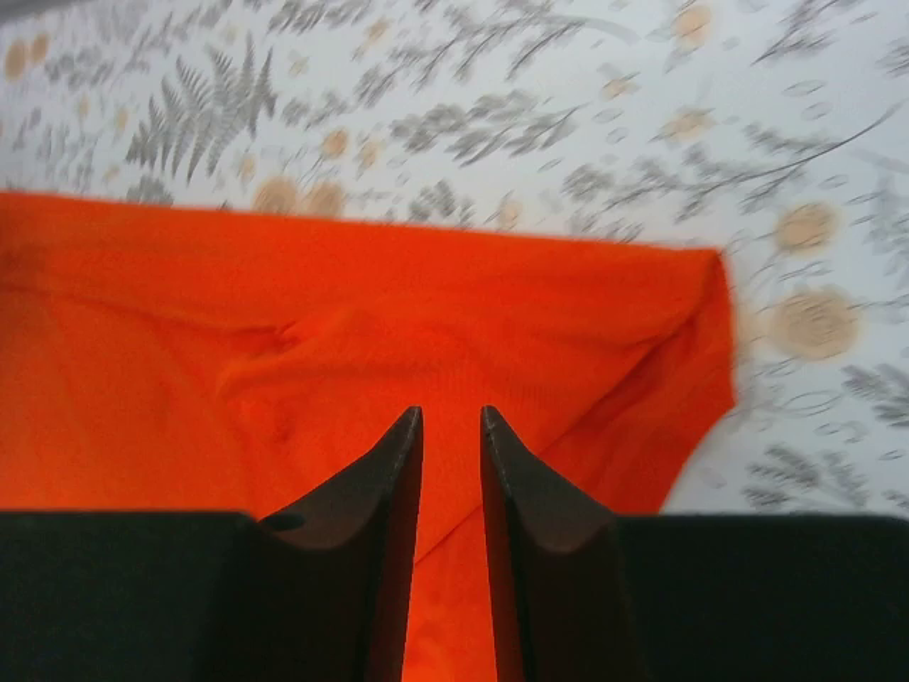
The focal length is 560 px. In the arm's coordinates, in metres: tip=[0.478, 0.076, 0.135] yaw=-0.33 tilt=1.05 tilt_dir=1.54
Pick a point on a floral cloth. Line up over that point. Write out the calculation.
Floral cloth: pixel (736, 127)
Going straight down, the gripper lands at: (567, 415)
Offset right in the picture: about 0.075 m
Offset up in the picture: about 0.122 m
Picture right, in the arm's axes = (cos(yaw), sin(yaw)) = (cos(-0.33), sin(-0.33)) = (0.946, -0.324)
Picture up, in the arm's axes = (-sin(yaw), cos(yaw)) = (0.324, 0.946)
Move = offset right * picture right + offset up * picture up = 0.075 * (0.946, -0.324) + 0.122 * (0.324, 0.946) = (0.110, 0.091) m
New position = tip + move = (0.478, 0.076) + (0.110, 0.091) = (0.588, 0.167) m
Length of the move = sqrt(0.110^2 + 0.091^2) = 0.143 m
Lined up to begin with (within 0.02 m)? 0.143 >= 0.02, so no
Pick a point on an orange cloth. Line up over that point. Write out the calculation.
Orange cloth: pixel (200, 358)
Going straight down, the gripper lands at: (567, 415)
Offset right in the picture: about -0.244 m
Offset up in the picture: about 0.035 m
Picture right, in the arm's axes = (cos(yaw), sin(yaw)) = (cos(-0.33), sin(-0.33)) = (0.946, -0.324)
Picture up, in the arm's axes = (-sin(yaw), cos(yaw)) = (0.324, 0.946)
Move = offset right * picture right + offset up * picture up = -0.244 * (0.946, -0.324) + 0.035 * (0.324, 0.946) = (-0.219, 0.112) m
New position = tip + move = (0.478, 0.076) + (-0.219, 0.112) = (0.259, 0.188) m
Length of the move = sqrt((-0.219)^2 + 0.112^2) = 0.246 m
Lined up to begin with (within 0.02 m)? 0.246 >= 0.02, so no
